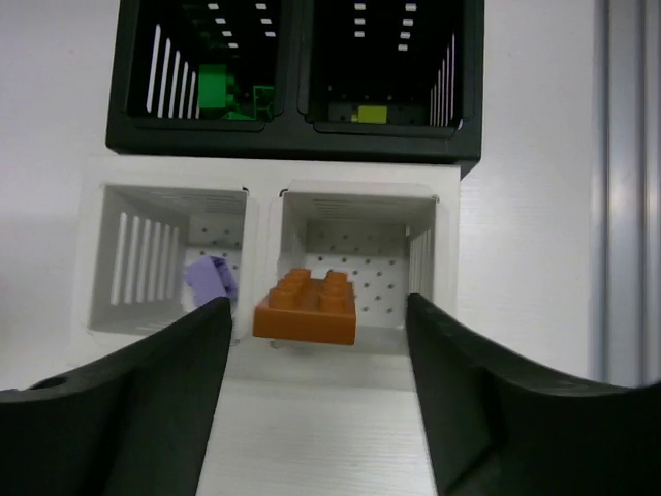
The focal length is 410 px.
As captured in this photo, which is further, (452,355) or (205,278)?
(205,278)

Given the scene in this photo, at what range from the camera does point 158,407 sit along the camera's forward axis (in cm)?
8.6

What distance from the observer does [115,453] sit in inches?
2.71

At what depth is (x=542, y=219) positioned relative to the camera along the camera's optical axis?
0.320 metres

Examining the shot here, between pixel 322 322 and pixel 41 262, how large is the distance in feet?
1.048

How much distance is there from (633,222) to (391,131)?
259mm

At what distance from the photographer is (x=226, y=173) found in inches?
7.87

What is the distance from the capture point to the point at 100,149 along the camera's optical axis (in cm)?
34.4

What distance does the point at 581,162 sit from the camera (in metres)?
0.321

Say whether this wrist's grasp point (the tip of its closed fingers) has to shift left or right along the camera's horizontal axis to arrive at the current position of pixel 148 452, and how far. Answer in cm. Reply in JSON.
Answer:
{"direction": "left", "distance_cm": 3.2}

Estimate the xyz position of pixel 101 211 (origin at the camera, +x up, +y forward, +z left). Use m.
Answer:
(0.020, 0.203, 0.116)

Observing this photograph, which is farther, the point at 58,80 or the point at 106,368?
the point at 58,80

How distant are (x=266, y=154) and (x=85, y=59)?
0.861ft

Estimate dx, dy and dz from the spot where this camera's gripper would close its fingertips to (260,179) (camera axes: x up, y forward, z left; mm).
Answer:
(54, 50, 30)

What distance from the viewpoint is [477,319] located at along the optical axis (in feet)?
1.040

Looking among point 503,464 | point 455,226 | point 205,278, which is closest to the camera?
point 503,464

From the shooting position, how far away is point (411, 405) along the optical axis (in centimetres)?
31.5

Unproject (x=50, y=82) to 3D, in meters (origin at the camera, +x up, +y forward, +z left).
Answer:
(0.147, 0.351, 0.246)

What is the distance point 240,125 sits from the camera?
0.660 feet

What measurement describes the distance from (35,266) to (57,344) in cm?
6.9

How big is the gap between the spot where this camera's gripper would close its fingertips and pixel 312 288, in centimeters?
2.2

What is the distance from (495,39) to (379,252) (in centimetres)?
20.2

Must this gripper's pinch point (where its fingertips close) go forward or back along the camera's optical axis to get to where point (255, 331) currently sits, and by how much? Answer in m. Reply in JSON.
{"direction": "back", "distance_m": 0.020}

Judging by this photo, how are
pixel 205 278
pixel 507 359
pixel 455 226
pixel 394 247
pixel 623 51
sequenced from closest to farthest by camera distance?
pixel 507 359 < pixel 455 226 < pixel 205 278 < pixel 394 247 < pixel 623 51

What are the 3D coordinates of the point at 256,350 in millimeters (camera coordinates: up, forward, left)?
(-47, 194, 36)

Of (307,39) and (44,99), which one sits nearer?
(307,39)

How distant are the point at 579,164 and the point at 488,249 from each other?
100mm
